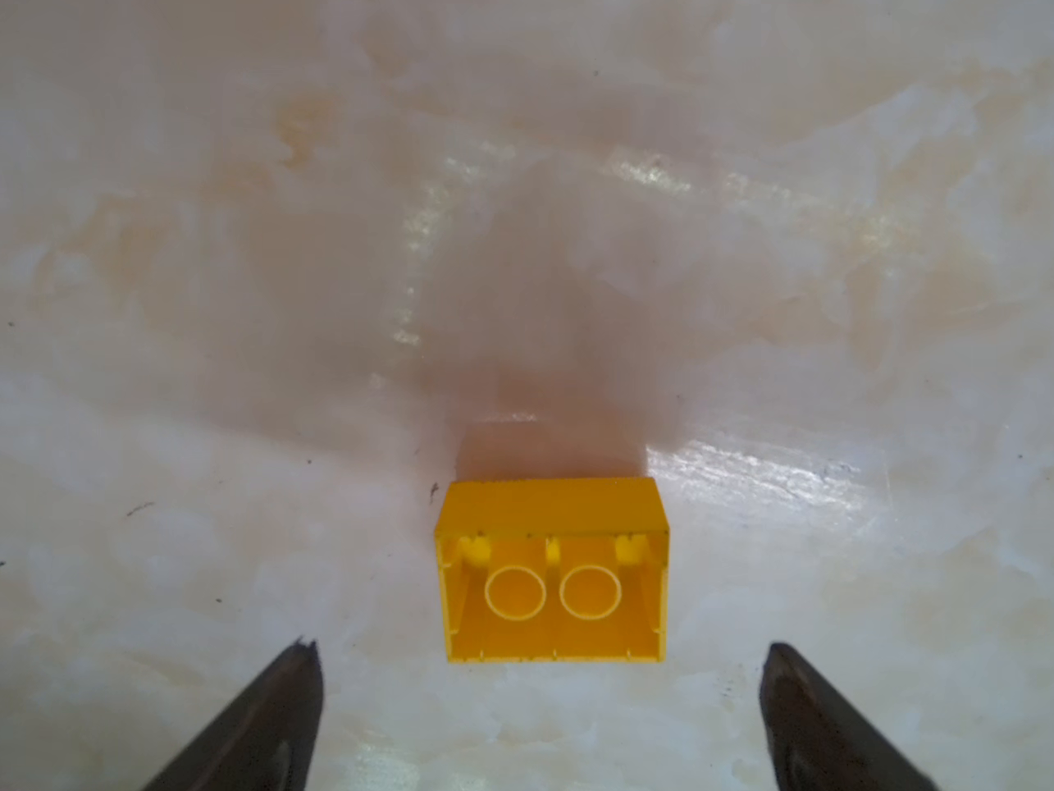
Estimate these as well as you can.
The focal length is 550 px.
i need the depth for the yellow lego
I need it in mm.
=> Roughly 117 millimetres.
How wide is the yellow lego, so I know how far to open the claw? I need it in mm.
=> Roughly 47 millimetres.
